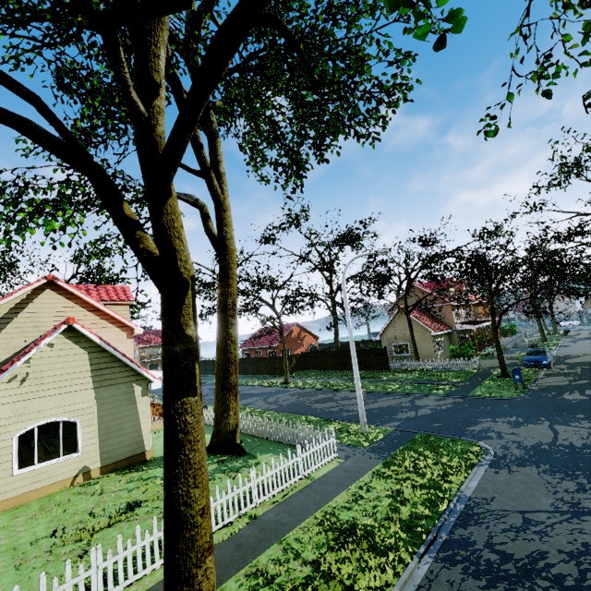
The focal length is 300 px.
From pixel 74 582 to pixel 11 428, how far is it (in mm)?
7813

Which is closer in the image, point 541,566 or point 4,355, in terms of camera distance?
point 541,566

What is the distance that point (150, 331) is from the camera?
64.9m

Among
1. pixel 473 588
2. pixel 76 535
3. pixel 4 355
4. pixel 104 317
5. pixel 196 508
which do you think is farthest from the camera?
pixel 104 317

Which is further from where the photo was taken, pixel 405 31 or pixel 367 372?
pixel 367 372

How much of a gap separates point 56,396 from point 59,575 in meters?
6.84

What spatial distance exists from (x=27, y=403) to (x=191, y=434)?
1068 centimetres

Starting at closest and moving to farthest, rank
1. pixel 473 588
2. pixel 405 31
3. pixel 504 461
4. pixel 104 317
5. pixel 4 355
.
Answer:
pixel 473 588
pixel 504 461
pixel 405 31
pixel 4 355
pixel 104 317

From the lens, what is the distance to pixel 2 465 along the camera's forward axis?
34.1 feet

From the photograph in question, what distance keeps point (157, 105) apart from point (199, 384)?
5267mm

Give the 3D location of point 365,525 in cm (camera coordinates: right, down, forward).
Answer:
(177, 585, 750)

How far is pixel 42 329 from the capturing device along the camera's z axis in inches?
615

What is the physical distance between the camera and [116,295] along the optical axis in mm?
18938

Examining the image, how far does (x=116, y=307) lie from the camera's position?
18.7 m

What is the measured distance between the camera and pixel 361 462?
36.2 feet

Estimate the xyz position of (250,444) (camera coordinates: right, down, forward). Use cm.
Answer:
(-213, 710, 1406)

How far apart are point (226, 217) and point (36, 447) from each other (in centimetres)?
1201

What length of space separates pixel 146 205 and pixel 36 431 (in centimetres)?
1918

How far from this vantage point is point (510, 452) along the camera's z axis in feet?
34.4

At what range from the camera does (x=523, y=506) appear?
24.9 feet

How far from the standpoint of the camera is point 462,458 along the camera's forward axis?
1037cm

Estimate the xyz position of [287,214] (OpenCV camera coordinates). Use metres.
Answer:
(-1.01, -10.44, 38.19)
